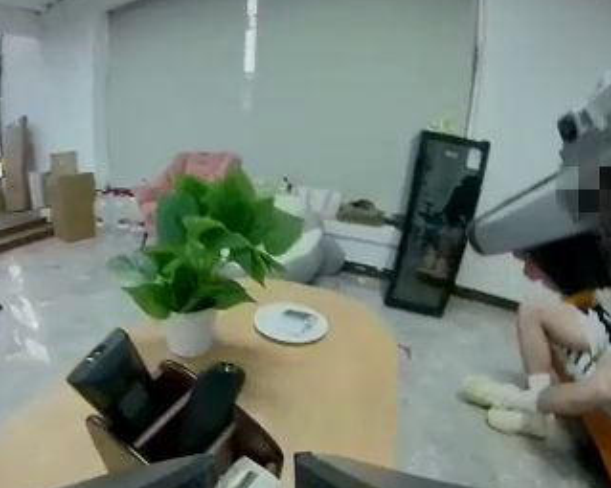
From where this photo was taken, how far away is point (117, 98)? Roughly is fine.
2.71 metres
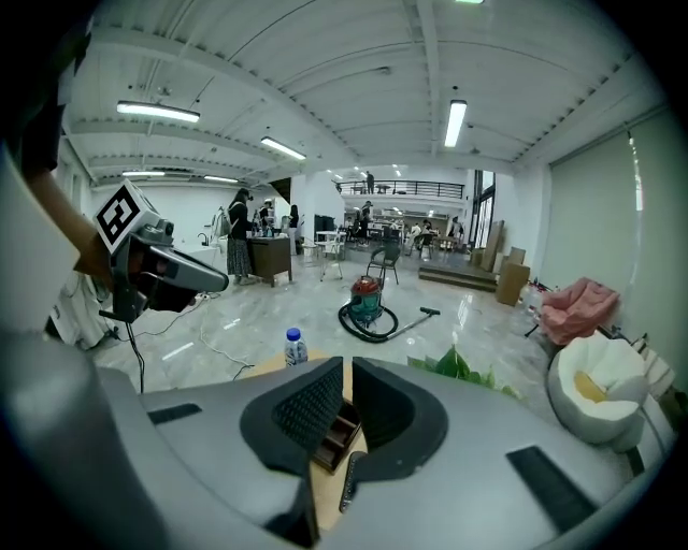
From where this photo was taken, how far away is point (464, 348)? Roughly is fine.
1.24 metres
